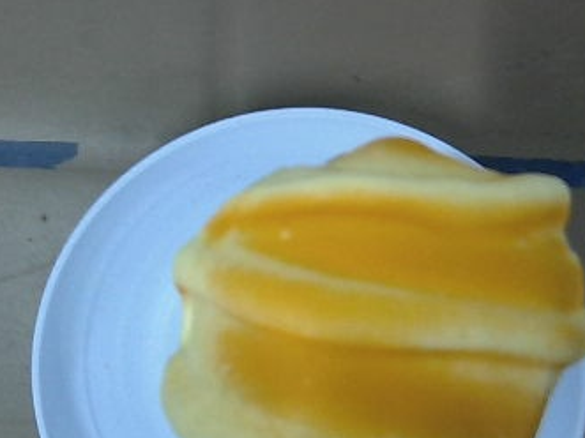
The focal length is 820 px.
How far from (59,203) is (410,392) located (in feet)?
0.77

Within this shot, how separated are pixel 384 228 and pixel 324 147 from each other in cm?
18.2

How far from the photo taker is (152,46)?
0.30 metres

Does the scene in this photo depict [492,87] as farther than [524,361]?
Yes

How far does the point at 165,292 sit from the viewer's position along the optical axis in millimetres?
313

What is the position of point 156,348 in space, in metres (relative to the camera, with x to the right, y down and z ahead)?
(-0.053, 0.051, 0.317)

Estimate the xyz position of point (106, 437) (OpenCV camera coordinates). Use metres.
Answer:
(-0.072, 0.085, 0.315)

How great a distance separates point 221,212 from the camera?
4.72 inches

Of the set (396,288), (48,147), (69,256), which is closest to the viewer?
(396,288)

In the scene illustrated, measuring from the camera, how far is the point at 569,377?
29.6 centimetres

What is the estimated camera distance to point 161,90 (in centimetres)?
30.5

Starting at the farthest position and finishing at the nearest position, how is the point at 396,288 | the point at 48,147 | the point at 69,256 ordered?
the point at 48,147 → the point at 69,256 → the point at 396,288

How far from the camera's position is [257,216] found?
11.5 cm

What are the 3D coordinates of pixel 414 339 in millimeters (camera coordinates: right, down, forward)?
(16, 16, 106)

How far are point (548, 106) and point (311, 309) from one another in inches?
8.73

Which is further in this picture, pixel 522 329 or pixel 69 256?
pixel 69 256

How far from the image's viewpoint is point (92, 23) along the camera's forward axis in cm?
30.2

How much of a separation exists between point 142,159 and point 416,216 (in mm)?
213

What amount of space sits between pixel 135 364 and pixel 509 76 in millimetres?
177

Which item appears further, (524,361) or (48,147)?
(48,147)

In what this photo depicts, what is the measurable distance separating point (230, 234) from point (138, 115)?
202mm

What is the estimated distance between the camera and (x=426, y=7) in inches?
11.74

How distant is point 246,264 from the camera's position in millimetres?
111
